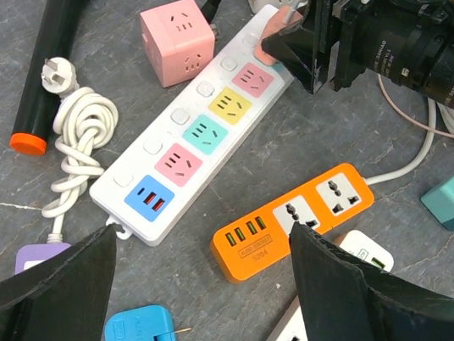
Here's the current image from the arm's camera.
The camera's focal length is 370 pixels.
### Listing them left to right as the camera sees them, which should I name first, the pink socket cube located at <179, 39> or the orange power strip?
the pink socket cube

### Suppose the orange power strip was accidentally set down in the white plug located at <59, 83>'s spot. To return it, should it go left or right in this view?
right

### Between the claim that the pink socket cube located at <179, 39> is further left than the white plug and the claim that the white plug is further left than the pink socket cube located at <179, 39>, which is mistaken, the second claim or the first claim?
the first claim

